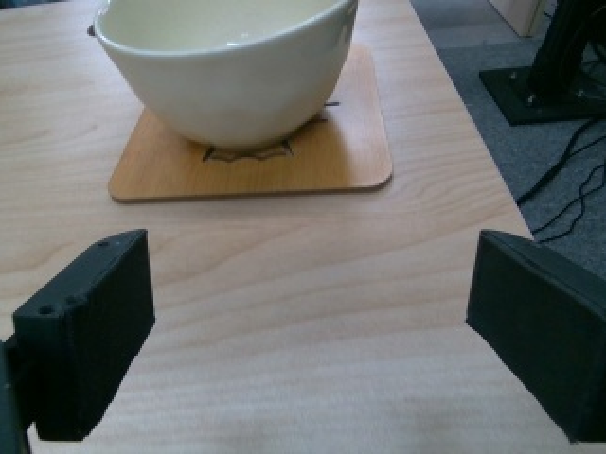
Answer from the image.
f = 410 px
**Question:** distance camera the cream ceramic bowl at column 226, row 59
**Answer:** 148 mm, roughly.

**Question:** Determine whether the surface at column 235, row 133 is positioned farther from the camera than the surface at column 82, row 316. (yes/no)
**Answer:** Yes.

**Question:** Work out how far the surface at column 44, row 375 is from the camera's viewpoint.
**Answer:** Close to 62 mm.

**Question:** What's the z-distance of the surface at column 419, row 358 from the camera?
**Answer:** That's 136 mm.

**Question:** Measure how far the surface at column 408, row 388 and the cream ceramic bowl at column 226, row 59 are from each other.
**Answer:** Estimated: 128 mm.

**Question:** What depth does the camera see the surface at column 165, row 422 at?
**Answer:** I'd estimate 128 mm.

